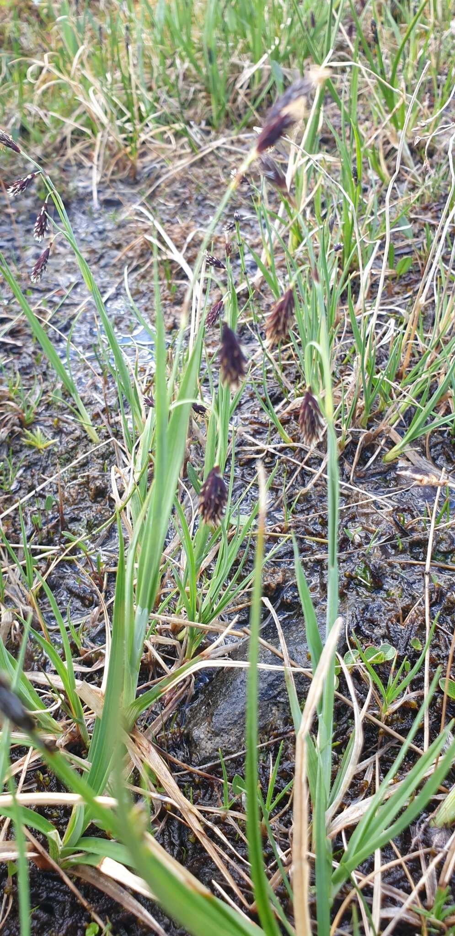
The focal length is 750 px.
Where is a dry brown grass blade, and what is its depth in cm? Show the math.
Location: (182, 803)
Opposite edges: (133, 732), (247, 904)
Span in the image = sqrt((247 - 133)^2 + (904 - 732)^2) = 206 px
Actual span ≈ 5.5 cm
Distance = focal length * actual span / span in the image = 750 * 5.5 / 206 = 20.0 cm
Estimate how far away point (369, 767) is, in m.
0.203
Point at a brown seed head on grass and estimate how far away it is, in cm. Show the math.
Location: (288, 109)
Opposite edges: (255, 151), (320, 67)
Span in the image = sqrt((320 - 255)^2 + (151 - 67)^2) = 106 px
Actual span ≈ 2.0 cm
Distance = focal length * actual span / span in the image = 750 * 2.0 / 106 = 14.2 cm
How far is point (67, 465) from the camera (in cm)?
31.0
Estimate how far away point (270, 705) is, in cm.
22.5
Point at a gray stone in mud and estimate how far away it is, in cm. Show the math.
Location: (230, 697)
Opposite edges: (191, 757), (303, 624)
Span in the image = sqrt((303 - 191)^2 + (757 - 624)^2) = 174 px
Actual span ≈ 5.2 cm
Distance = focal length * actual span / span in the image = 750 * 5.2 / 174 = 22.4 cm
